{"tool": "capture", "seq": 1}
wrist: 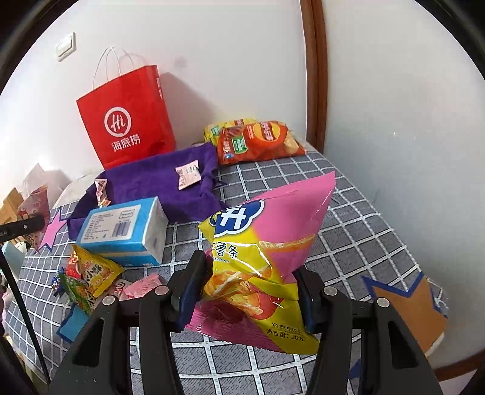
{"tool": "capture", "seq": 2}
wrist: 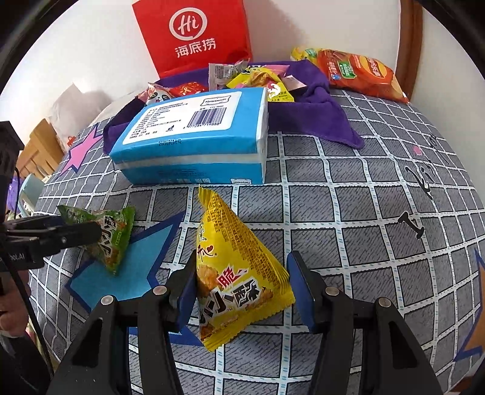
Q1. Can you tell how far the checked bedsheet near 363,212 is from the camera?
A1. 13.5 centimeters

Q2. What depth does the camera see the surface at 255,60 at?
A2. 39.3 centimeters

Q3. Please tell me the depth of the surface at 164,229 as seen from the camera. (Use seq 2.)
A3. 15.2 centimeters

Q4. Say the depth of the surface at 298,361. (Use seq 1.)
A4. 13.2 centimeters

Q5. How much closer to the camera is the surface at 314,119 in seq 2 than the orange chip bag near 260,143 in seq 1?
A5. 21.7 centimeters

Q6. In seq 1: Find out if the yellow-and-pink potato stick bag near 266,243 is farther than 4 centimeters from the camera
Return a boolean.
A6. True

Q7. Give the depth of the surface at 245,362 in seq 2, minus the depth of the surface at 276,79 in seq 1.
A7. -39.8 centimeters

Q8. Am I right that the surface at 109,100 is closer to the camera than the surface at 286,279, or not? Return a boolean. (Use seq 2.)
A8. False

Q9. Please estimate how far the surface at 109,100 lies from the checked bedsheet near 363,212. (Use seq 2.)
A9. 77.9 centimeters

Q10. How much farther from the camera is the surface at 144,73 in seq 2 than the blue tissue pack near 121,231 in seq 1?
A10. 19.0 centimeters

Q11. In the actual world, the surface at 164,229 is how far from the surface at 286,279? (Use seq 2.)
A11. 11.0 centimeters

